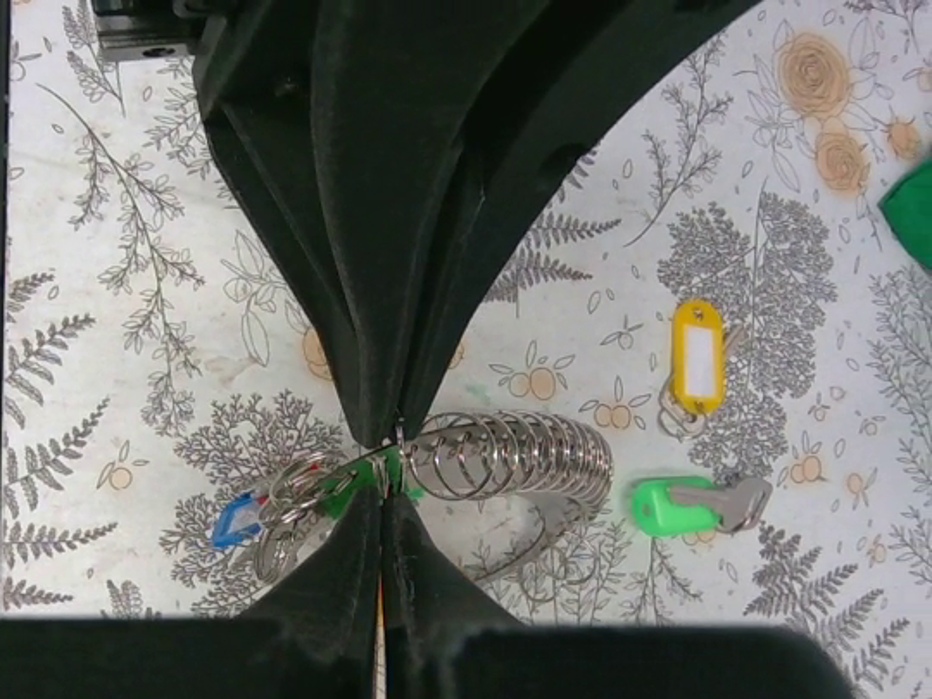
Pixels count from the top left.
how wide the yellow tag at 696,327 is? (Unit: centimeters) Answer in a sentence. To grasp the yellow tag at 696,327, the gripper must open about 2.2 centimeters.
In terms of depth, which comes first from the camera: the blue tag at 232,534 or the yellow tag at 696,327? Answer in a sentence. Out of the blue tag at 232,534 and the yellow tag at 696,327, closest to the camera is the blue tag.
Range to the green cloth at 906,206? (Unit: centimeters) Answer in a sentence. The range from the camera to the green cloth at 906,206 is 30.2 centimeters.
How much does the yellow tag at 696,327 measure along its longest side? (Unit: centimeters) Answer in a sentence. The length of the yellow tag at 696,327 is about 4.7 centimeters.
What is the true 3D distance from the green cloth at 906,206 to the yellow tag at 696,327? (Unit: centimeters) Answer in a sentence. Measured in 3D, the distance from the green cloth at 906,206 to the yellow tag at 696,327 is 12.4 centimeters.
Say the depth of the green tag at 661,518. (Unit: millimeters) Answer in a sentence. From the lens, the green tag at 661,518 is about 261 millimeters away.
